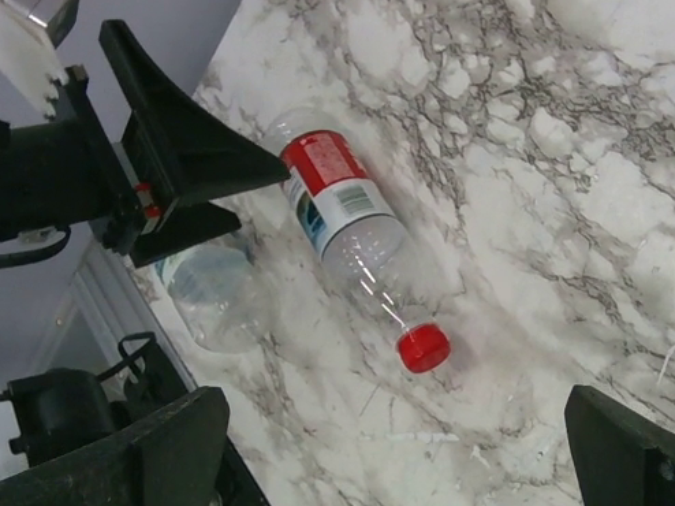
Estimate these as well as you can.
Input: When carrying the red cap located at column 425, row 348 past obstacles, does the arm need less clearance than with the bottle located at column 357, row 234?
Output: Yes
Input: Held at the same distance in front of a wrist camera, which would block more of the view, the bottle located at column 357, row 234 or the red cap located at column 425, row 348?
Output: The bottle
